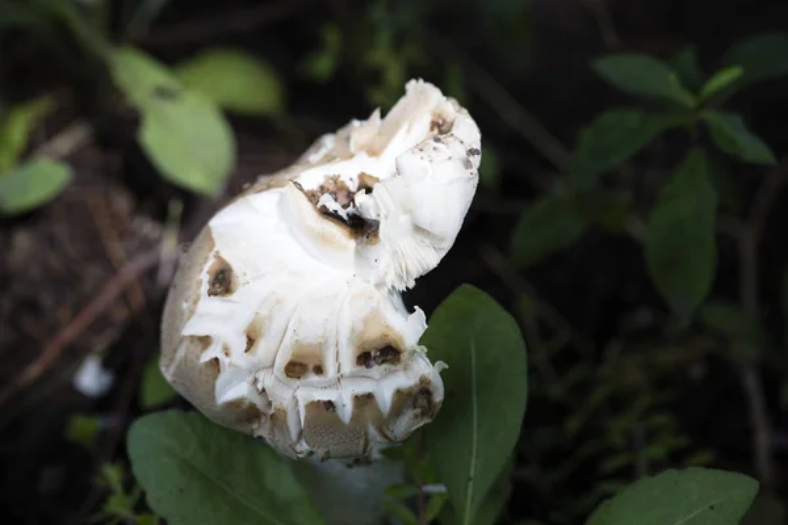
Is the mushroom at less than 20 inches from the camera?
Yes.
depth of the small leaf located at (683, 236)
14.4 inches.
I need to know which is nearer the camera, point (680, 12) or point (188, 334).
Point (188, 334).
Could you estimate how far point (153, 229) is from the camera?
19.5 inches.
